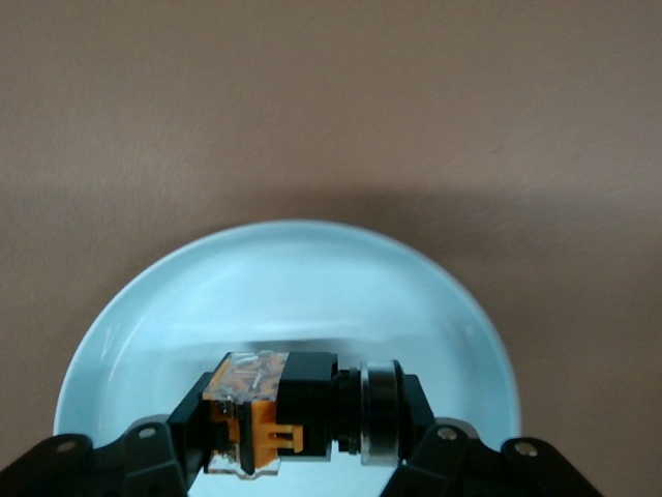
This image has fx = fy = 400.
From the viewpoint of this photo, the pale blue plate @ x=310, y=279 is 16 centimetres away.
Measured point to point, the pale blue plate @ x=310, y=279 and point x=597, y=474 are 18 centimetres apart.
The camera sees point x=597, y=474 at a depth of 20 centimetres.
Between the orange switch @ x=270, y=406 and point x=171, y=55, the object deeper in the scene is point x=171, y=55.
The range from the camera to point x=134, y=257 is 17 centimetres.
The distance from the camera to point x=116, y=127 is 16 centimetres.
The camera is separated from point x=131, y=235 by 16 centimetres.
